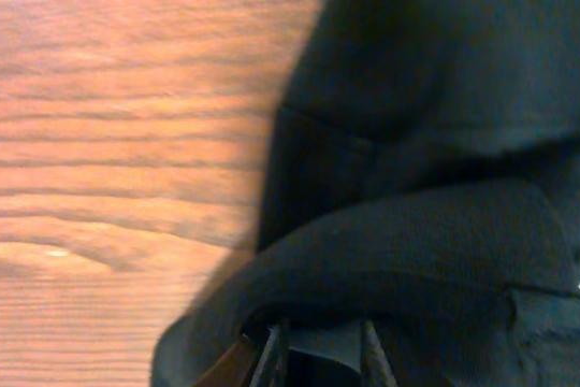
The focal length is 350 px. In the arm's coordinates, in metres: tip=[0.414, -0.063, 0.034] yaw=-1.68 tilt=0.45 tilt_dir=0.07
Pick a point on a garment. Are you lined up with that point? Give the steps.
Garment: at (461, 202)
Going straight down, the gripper lands at: (326, 277)
Offset right in the image ≈ 0.049 m
Offset up in the image ≈ 0.031 m
Image right, in the arm's axes = (cos(yaw), sin(yaw)) = (cos(-1.68), sin(-1.68)) = (-0.109, -0.994)
Image up, in the arm's axes = (-sin(yaw), cos(yaw)) = (0.994, -0.109)
Move = offset right × image right + offset up × image up = 0.049 × (-0.109, -0.994) + 0.031 × (0.994, -0.109) = (0.025, -0.052) m
Goal = tip + move = (0.414, -0.063) + (0.025, -0.052) = (0.439, -0.115) m
Length of the move = √(0.025² + (-0.052)²) = 0.058 m
Lined up (within 0.02 m)? 0.058 ≥ 0.02, so no
